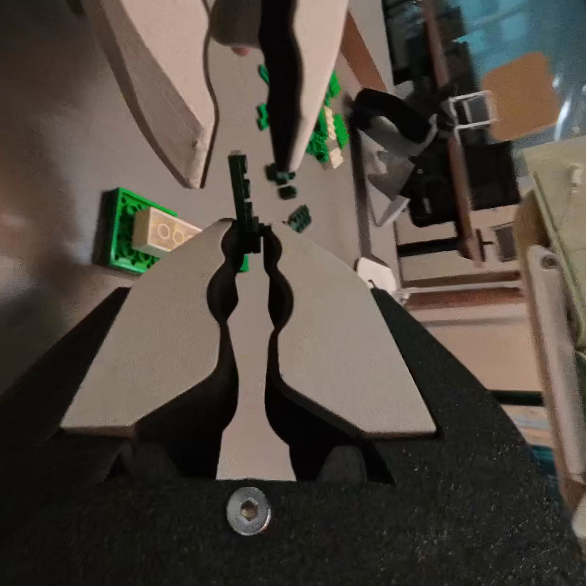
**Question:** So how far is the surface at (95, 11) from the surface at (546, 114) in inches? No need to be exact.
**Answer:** About 78 inches.

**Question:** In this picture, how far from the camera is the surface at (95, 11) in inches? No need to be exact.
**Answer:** About 3 inches.

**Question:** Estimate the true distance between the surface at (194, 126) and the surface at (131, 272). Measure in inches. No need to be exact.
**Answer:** About 3 inches.

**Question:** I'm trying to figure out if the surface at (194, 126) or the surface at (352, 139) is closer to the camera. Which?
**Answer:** The surface at (194, 126).

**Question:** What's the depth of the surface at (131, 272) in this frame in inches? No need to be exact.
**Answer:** About 6 inches.

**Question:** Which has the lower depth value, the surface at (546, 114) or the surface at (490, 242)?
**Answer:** The surface at (546, 114).

